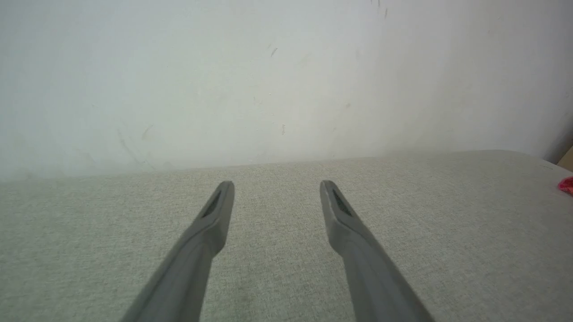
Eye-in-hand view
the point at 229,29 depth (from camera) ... 0.297 m.
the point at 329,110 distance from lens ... 0.401 m.
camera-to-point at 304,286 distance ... 0.142 m.
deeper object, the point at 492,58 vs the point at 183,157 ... The point at 492,58.
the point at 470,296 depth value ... 0.142 m.
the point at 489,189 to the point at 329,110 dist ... 0.254 m.
